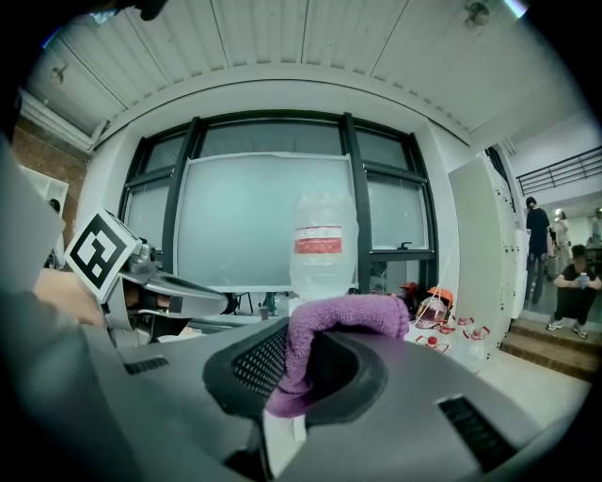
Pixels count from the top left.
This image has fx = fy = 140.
Prompt: Which is more close to camera, the point at x=320, y=200 or the point at x=185, y=262? Answer in a sentence.
Response: Of the point at x=320, y=200 and the point at x=185, y=262, the lower depth value goes to the point at x=320, y=200.

Prompt: What depth does the camera see the point at x=221, y=168 at (cm)? Answer in a sentence.
Response: Along the camera's viewing axis, the point at x=221, y=168 is 110.9 cm out.

Prompt: how far is it the point at x=247, y=190 to the point at x=385, y=252
Give it in cm. Answer in a sentence.
Response: The distance from the point at x=247, y=190 to the point at x=385, y=252 is 127.7 cm.

Prompt: Not the pixel distance, the real one: how far is the point at x=239, y=263 from the point at x=221, y=168 (cm)? Answer in a sentence.
Response: The Euclidean distance from the point at x=239, y=263 to the point at x=221, y=168 measures 87.1 cm.

Prompt: So how far away from us is the point at x=261, y=295 in this picture (cm)? Answer in a sentence.
Response: The camera sees the point at x=261, y=295 at a depth of 116.4 cm.

Prompt: What is the depth value of the point at x=385, y=252 (cm)? Answer in a sentence.
Response: The point at x=385, y=252 has a depth from the camera of 111.1 cm.

Prompt: Quick check: how far is the point at x=261, y=295 from the point at x=185, y=262 (cm)? Answer in a sentence.
Response: As the crow flies, the point at x=261, y=295 to the point at x=185, y=262 is 73.6 cm.

Prompt: Work out how far the point at x=239, y=263 is from the camera's viewpoint. Give it in cm. Answer in a sentence.
Response: The point at x=239, y=263 has a depth from the camera of 108.4 cm.

